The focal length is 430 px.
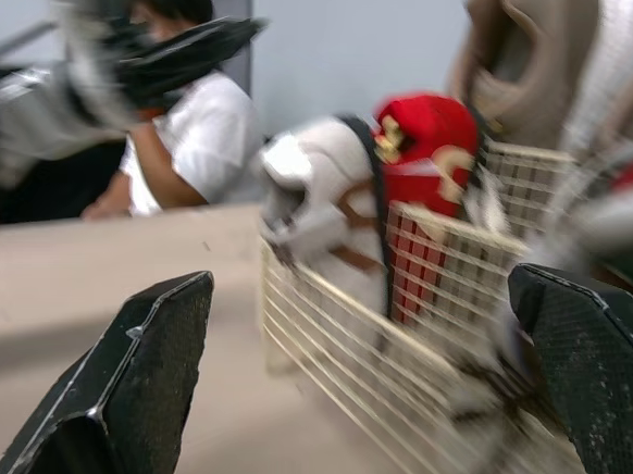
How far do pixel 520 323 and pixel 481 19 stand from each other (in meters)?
0.25

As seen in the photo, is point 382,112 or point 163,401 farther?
point 382,112

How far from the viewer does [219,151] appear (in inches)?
37.73

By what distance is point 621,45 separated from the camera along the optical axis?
243 millimetres

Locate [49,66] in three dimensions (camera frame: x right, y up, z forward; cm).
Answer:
(-17.8, 11.3, 28.7)

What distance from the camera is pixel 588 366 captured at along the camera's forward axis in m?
0.07

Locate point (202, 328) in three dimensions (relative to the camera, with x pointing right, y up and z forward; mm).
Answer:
(-25, -21, 96)

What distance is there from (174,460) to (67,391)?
0.087ft

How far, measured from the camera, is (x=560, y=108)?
0.26 meters

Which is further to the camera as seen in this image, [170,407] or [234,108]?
[234,108]

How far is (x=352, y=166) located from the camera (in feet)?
0.79

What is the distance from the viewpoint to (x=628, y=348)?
63 mm

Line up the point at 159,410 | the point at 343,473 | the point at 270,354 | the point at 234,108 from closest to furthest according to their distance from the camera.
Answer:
1. the point at 159,410
2. the point at 343,473
3. the point at 270,354
4. the point at 234,108

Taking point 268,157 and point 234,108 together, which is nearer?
point 268,157

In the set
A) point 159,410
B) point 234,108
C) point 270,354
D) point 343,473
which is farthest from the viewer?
point 234,108

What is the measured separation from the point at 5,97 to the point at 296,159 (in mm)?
208

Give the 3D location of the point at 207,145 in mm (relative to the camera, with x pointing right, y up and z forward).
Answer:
(-242, 203, 951)

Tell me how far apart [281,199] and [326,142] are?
0.142ft

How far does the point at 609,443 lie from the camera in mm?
68

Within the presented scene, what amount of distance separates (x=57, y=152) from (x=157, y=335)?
0.983 feet

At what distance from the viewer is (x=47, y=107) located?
289 mm

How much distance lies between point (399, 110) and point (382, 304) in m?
0.12

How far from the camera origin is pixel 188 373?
3.35 inches
